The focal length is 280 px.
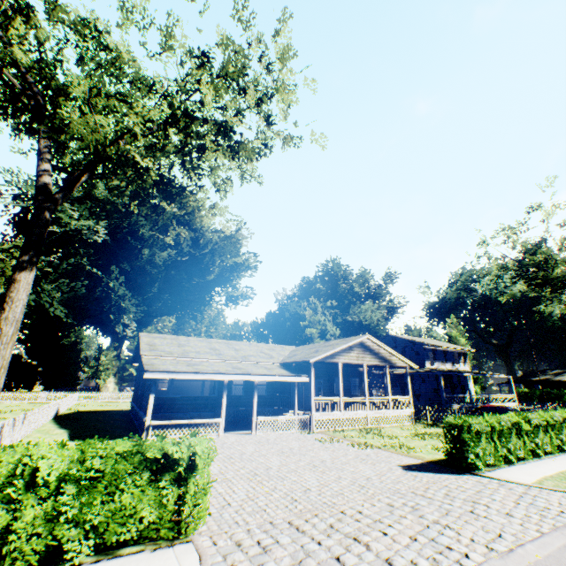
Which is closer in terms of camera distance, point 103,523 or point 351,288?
point 103,523

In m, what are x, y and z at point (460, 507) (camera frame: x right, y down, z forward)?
(4.57, 5.77, 7.29)

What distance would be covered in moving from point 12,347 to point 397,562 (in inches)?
422

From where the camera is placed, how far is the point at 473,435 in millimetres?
10758

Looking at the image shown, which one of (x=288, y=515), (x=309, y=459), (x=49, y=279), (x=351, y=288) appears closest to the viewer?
(x=288, y=515)

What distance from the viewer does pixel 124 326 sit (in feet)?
152

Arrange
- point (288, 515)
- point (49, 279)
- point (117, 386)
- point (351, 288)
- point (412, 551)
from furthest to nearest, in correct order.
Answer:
point (351, 288) > point (117, 386) > point (49, 279) > point (288, 515) > point (412, 551)

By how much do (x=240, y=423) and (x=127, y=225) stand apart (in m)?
33.3

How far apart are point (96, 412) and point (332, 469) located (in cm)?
2534

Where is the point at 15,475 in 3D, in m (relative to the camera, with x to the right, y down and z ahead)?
(-4.52, 3.25, 4.79)

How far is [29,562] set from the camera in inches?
191

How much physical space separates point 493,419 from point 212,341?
20.7 metres

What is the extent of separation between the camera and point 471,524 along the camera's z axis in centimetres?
637

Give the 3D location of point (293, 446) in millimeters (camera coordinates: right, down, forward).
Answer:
(510, 8180, 14188)

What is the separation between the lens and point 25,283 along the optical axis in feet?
28.2

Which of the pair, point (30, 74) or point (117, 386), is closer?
point (30, 74)

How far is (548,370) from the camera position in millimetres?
59312

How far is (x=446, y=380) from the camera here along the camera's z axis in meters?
38.4

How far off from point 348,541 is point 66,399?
30835 millimetres

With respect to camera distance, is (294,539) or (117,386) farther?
(117,386)

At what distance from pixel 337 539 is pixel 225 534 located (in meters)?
2.30

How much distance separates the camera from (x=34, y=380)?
151 ft

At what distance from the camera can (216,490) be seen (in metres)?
8.26
